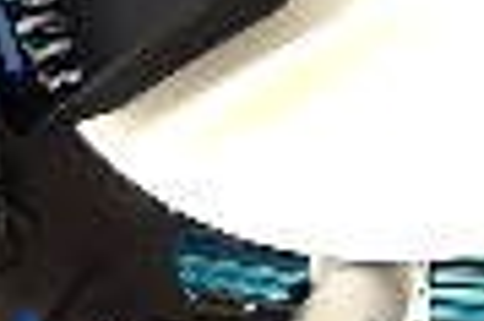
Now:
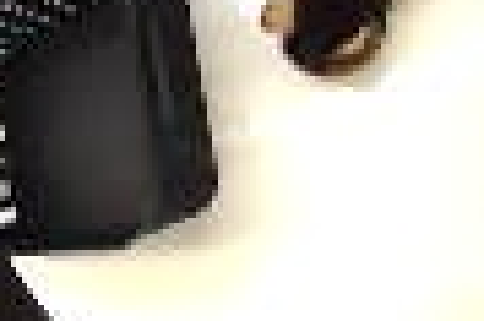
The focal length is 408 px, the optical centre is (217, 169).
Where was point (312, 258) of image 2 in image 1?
[421, 3]
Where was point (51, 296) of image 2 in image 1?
[138, 160]
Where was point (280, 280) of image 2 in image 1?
[391, 42]
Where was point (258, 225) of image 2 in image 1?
out of view
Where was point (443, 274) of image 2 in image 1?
out of view
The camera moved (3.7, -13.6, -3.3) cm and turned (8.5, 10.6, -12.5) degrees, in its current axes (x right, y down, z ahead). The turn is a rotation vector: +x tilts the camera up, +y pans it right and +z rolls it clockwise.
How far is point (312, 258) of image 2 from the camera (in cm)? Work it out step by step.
Match in image 1: (421, 3)
Lens distortion: too large to triangulate
Depth by eye ≈ 36.7 cm
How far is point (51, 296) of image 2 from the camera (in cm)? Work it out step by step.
Match in image 1: (138, 160)
Lens distortion: too large to triangulate
Depth by eye ≈ 53.1 cm
